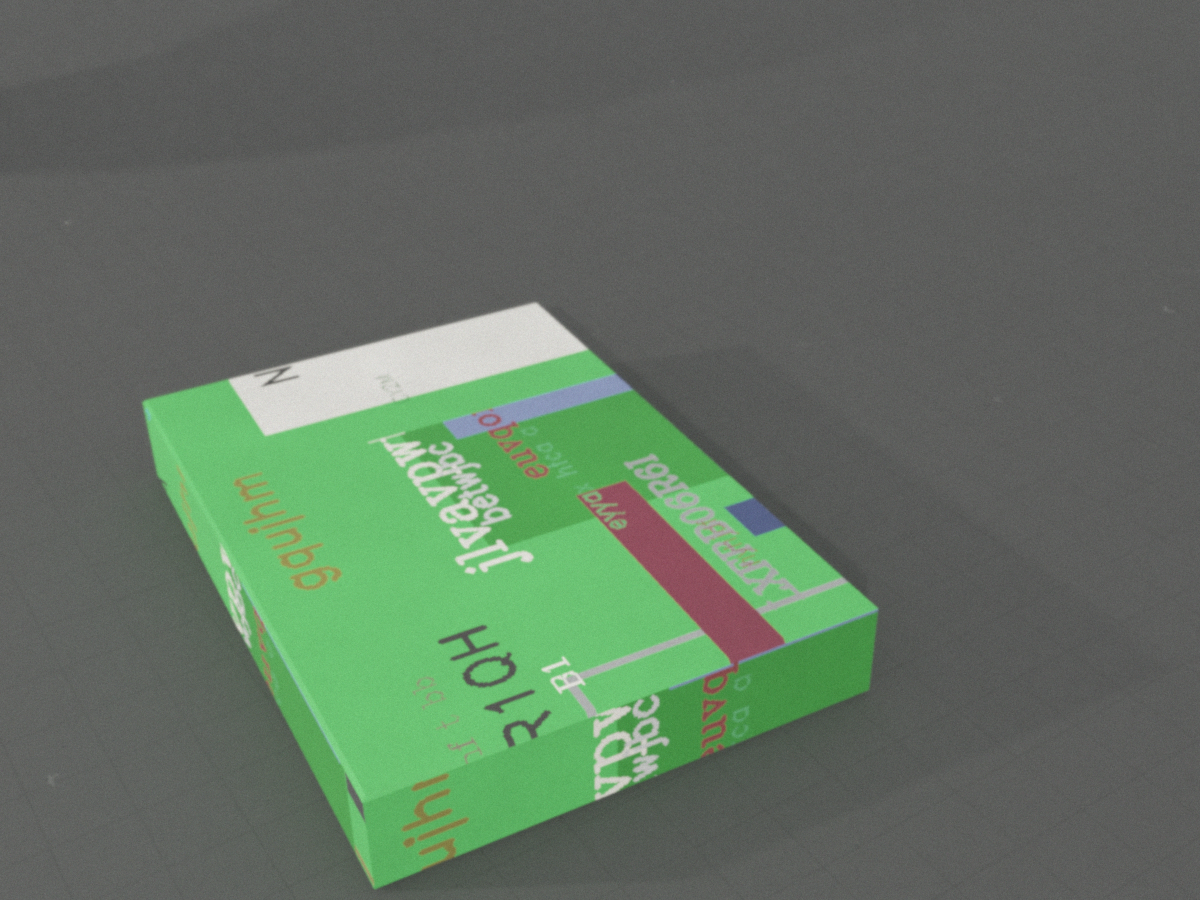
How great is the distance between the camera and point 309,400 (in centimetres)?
32.8

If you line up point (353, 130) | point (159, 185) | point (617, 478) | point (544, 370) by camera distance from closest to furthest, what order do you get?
point (617, 478)
point (544, 370)
point (159, 185)
point (353, 130)

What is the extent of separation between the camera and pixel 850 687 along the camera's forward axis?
0.272m

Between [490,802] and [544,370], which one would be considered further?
[544,370]

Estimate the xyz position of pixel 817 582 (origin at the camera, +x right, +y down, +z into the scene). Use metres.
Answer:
(0.040, 0.024, 0.270)

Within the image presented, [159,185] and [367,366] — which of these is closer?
[367,366]

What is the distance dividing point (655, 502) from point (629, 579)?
25 mm

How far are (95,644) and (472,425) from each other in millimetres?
88

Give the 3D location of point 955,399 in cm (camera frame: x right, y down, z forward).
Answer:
(8.7, -1.2, 36.5)

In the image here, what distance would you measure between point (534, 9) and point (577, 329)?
30.0 centimetres

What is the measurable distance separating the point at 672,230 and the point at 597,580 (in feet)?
0.666

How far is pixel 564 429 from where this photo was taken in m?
0.316

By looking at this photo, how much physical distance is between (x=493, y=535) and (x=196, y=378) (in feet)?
0.427

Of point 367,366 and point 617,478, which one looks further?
point 367,366

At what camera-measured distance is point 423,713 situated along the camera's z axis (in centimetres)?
24.2

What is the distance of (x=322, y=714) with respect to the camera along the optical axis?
0.795ft

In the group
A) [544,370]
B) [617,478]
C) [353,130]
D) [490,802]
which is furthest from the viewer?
[353,130]

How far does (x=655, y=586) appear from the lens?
10.63 inches

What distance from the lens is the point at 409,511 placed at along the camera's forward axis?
0.291 m

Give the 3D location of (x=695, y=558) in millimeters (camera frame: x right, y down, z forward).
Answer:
(18, 20, 277)

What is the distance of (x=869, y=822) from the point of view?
0.816 ft

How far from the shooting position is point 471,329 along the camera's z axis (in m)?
0.355
